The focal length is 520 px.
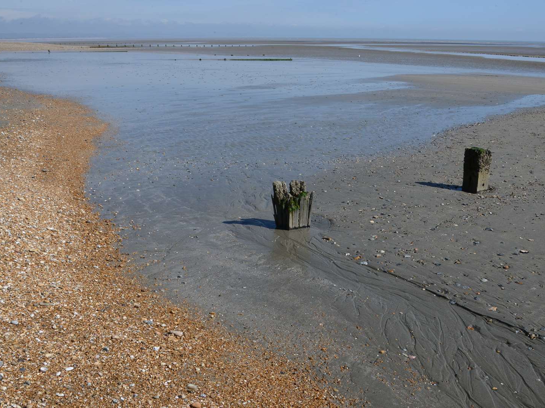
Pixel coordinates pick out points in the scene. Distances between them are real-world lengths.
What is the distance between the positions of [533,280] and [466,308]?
1350 mm

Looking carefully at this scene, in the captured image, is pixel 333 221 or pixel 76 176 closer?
pixel 333 221

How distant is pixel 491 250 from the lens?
8610 millimetres

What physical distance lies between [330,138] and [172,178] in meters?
6.30

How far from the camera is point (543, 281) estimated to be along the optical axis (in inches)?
299

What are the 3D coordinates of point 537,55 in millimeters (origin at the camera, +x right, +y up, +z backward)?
(37514, 21076, -74146)

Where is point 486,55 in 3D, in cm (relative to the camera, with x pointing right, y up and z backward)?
(3010, 2093, -7377)

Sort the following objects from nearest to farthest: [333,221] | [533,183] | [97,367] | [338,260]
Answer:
1. [97,367]
2. [338,260]
3. [333,221]
4. [533,183]

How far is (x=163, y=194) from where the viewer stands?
11674 mm

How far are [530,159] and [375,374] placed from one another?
35.1ft

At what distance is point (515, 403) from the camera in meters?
5.32

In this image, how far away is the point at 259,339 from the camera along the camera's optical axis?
631cm

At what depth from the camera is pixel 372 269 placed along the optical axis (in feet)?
26.7

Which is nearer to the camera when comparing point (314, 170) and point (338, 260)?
point (338, 260)

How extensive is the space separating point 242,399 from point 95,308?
2515 mm

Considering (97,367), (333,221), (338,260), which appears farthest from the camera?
(333,221)

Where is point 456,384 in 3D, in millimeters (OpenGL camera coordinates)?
(1963, -1932, -5580)

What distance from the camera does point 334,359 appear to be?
5.95 meters

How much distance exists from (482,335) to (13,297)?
5788 millimetres

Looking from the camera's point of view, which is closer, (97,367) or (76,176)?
(97,367)

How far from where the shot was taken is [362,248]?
29.1ft

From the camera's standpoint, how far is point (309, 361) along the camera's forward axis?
19.3ft

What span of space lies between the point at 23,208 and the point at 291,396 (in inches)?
268
